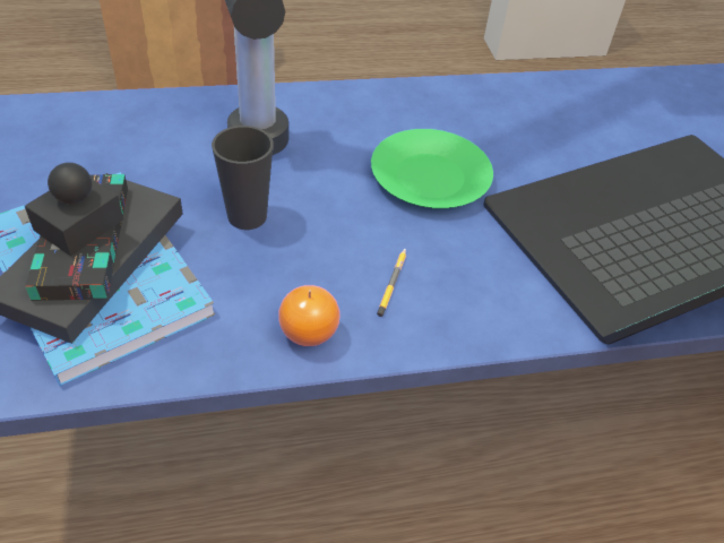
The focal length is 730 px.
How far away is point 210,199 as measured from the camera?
34.34 inches

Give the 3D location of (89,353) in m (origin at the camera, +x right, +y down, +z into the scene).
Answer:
(-0.258, 0.078, 0.689)

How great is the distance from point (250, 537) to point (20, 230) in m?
0.767

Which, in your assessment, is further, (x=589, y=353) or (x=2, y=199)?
(x=2, y=199)

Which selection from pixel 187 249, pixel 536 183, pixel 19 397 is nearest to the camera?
pixel 19 397

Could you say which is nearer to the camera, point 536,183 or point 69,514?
point 536,183

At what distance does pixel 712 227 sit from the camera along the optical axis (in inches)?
34.67

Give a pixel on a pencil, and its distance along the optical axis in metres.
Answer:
[391,284], 0.791 metres

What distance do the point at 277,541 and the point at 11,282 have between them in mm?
799

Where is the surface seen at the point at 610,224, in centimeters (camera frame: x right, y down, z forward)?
(29.8, -5.6, 87.2)

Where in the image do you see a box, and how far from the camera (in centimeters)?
(75, 218), 69.1 centimeters

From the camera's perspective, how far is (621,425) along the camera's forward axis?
5.032 ft

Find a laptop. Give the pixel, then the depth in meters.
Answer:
[626,234], 0.862 meters

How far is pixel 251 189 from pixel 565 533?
3.149 feet

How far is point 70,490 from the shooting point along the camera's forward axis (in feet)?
4.449

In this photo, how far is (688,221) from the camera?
0.888 metres

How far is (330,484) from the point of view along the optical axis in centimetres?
139.9

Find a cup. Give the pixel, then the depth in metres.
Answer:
(244, 177), 0.773 metres

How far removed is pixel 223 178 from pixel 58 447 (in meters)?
0.886

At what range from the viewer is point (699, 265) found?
0.836 meters

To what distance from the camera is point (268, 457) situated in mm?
1429
